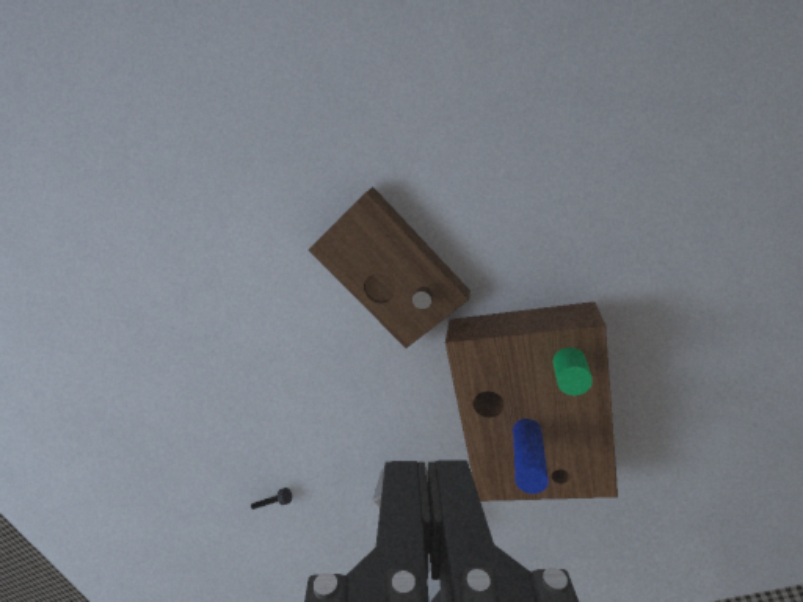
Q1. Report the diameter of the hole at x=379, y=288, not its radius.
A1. Approximately 2 centimeters.

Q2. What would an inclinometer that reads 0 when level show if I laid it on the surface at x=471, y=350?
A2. Approximately 0 deg.

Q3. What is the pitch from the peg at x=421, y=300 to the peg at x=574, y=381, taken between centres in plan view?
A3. Approximately 8 centimeters.

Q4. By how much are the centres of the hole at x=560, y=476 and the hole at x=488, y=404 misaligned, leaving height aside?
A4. Approximately 6 centimeters.

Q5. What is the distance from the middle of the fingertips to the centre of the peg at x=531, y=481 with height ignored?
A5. Approximately 9 centimeters.

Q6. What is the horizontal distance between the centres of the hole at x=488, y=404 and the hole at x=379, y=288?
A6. Approximately 9 centimeters.

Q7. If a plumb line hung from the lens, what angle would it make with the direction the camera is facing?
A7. Approximately 25 deg.

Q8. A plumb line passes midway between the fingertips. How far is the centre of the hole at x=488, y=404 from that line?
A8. Approximately 7 centimeters.

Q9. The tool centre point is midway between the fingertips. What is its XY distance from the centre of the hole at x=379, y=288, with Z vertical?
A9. Approximately 5 centimeters.

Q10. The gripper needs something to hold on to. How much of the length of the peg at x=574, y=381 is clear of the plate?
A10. Approximately 2 centimeters.

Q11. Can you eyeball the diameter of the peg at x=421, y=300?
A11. Approximately 1 centimeter.

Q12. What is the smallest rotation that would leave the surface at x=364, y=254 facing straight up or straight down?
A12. Approximately 0 deg.

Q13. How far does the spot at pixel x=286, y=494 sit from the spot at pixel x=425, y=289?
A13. Approximately 21 centimeters.

